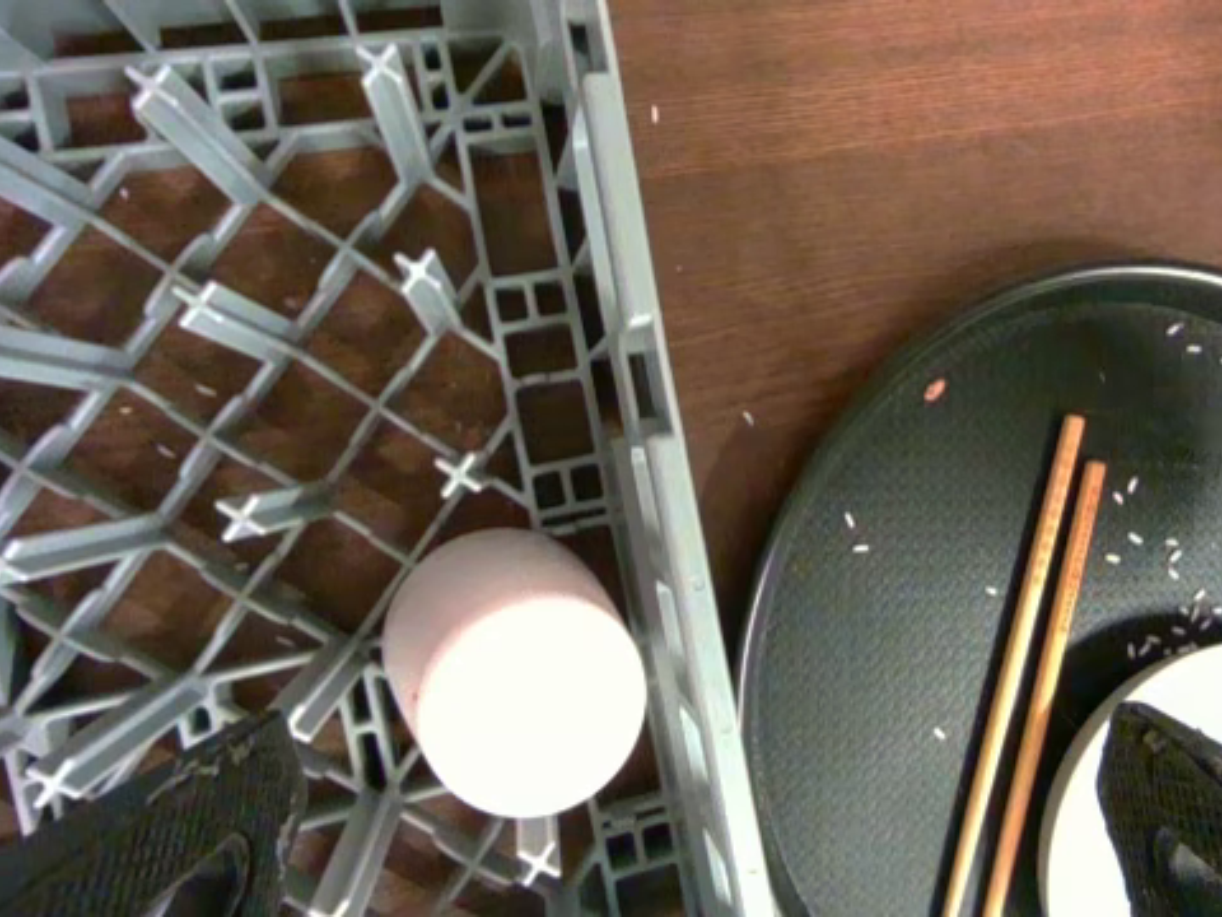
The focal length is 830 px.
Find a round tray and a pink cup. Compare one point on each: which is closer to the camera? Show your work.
Round tray: at (910, 587), depth ≈ 33.5 cm
Pink cup: at (515, 668), depth ≈ 20.5 cm
Comparison: 20.5 < 33.5
Closer: pink cup
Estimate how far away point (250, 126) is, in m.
0.279
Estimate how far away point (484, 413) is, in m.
0.300
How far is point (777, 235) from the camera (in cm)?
32.8
